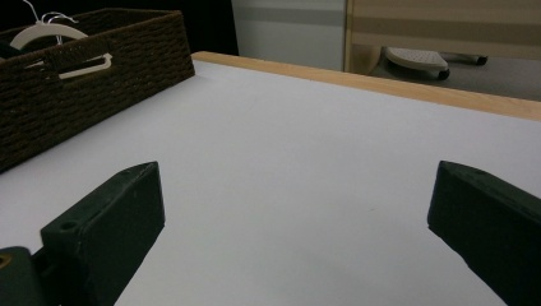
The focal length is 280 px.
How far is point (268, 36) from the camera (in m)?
1.620
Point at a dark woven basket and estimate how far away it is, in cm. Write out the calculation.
Position in the image: (51, 106)
Edges: (65, 42), (104, 119)
Apparent span = √((104 - 65)² + (119 - 42)²) = 86 px
Physical span ≈ 12.0 cm
Depth = focal length × physical span / apparent span = 280 × 12.0 / 86 = 39.1 cm
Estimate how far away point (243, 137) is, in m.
0.368
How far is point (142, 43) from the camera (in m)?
0.454
